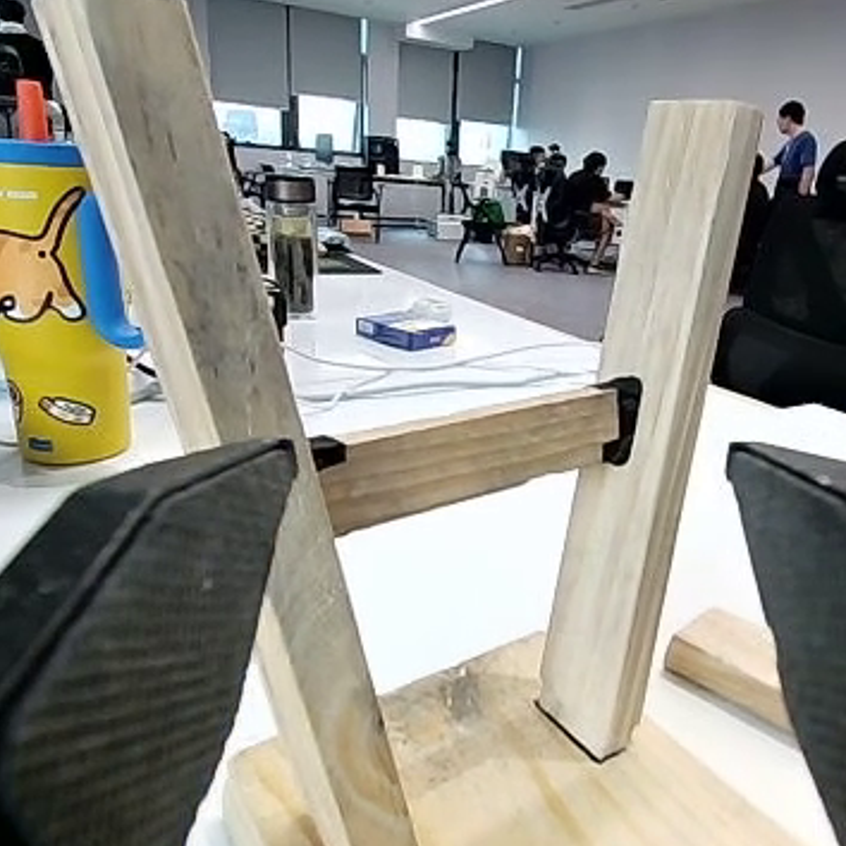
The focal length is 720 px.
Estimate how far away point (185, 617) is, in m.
0.072
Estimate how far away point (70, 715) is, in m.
0.056
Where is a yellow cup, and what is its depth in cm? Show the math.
Pixel: (27, 189)
Edge pixels: (24, 141), (78, 462)
Size in pixels = sqrt((78 - 24)^2 + (462 - 141)^2) = 326 px
Physical size ≈ 20.8 cm
Distance = focal length * physical size / size in pixels = 720 * 20.8 / 326 = 45.9 cm
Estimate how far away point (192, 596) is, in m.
0.074
